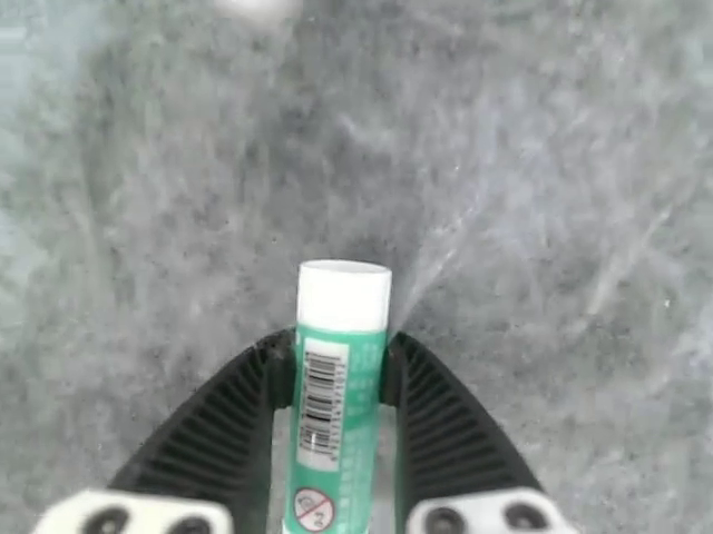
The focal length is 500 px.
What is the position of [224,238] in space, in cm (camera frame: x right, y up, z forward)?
(-3.7, 0.7, 12.9)

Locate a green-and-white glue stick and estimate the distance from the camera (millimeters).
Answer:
[342,294], 109 millimeters

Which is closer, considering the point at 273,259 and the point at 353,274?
the point at 353,274

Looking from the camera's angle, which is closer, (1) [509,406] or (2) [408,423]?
(2) [408,423]

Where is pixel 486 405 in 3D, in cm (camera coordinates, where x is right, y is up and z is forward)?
(3.4, -3.9, 14.2)

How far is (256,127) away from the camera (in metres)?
0.123

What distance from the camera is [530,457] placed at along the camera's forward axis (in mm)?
146

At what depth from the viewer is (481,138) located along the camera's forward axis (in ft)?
0.409

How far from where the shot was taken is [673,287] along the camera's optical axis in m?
0.134

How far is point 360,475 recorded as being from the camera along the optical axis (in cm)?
11.7

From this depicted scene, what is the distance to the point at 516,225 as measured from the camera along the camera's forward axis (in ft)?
0.424

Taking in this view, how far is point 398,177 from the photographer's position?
4.97 inches

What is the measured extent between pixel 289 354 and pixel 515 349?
0.205ft

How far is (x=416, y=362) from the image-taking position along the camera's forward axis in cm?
11.5

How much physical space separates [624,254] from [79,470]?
0.529 feet

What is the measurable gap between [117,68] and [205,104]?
22 mm

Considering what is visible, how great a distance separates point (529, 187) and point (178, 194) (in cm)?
8.8

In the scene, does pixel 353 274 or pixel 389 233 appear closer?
pixel 353 274
